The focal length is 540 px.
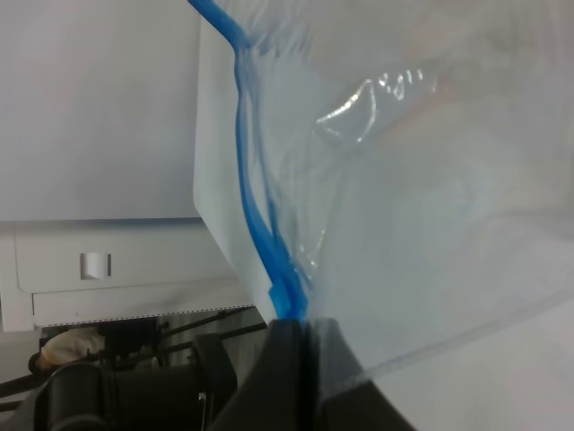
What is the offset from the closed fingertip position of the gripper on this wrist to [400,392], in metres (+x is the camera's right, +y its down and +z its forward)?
(0.063, 0.074, 0.203)

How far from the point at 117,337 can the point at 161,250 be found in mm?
2344

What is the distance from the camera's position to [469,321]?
0.28 metres

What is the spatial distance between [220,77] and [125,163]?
26.6cm

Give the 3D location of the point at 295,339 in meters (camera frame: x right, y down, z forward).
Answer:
(0.001, 0.023, 0.104)

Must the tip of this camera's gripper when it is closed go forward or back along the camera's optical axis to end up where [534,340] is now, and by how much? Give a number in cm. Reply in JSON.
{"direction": "forward", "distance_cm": 12.2}

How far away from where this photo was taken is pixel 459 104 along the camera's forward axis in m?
0.28

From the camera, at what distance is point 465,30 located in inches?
11.12

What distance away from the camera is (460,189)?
0.28m

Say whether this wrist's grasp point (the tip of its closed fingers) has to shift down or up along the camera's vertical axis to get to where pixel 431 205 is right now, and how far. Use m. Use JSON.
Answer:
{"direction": "up", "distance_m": 0.036}

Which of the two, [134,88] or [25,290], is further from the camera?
[25,290]

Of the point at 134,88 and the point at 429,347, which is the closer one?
the point at 429,347

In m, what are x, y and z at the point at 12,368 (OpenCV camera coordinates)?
(-1.706, 0.940, 3.401)

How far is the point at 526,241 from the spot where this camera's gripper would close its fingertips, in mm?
168

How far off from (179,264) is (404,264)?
105.6 cm

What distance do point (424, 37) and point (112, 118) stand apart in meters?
0.59

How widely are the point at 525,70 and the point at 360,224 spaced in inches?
5.55

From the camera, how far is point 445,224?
29.1 cm

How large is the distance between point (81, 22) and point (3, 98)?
0.491 ft

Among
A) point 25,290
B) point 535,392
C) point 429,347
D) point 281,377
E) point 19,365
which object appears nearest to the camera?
point 281,377

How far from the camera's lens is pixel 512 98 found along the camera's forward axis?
259mm

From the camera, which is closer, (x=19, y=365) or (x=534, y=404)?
(x=534, y=404)

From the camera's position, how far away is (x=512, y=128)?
0.26m

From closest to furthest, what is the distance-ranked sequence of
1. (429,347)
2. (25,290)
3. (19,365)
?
(429,347)
(25,290)
(19,365)

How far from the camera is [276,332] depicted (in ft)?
0.35

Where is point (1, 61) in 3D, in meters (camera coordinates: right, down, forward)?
(-0.374, -0.201, 0.718)

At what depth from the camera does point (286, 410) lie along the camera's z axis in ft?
0.27
